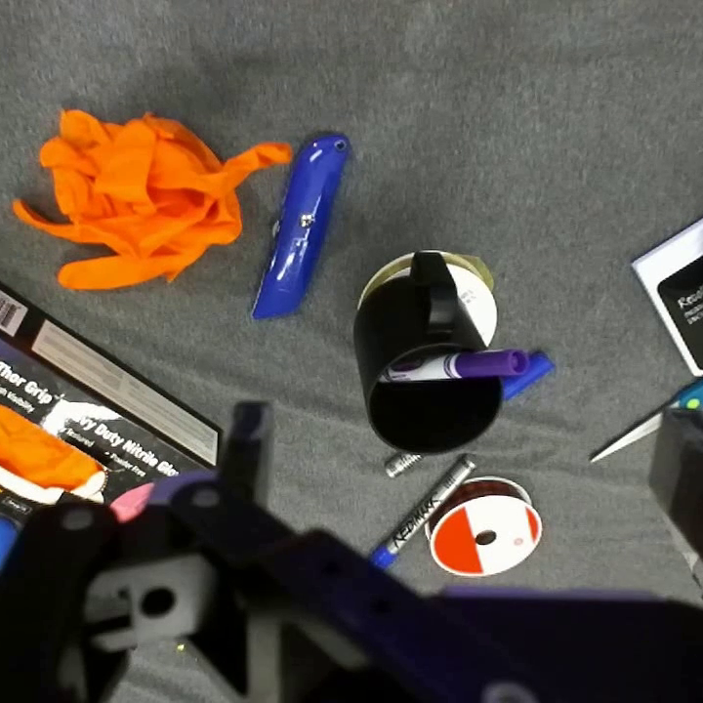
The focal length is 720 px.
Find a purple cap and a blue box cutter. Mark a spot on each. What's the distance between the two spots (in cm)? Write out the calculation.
Purple cap: pixel (487, 364), depth ~ 39.2 cm
Blue box cutter: pixel (303, 229), depth ~ 48.5 cm
Offset in the image plane ~ 13.9 cm
Depth offset = 48.5 - 39.2 = 9.3 cm
Distance = sqrt(offset in the image plane**2 + depth offset**2) = sqrt(13.9**2 + 9.3**2) = 16.7 cm
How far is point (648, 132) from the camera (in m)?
0.486
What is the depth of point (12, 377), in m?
0.478
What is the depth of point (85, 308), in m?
0.517
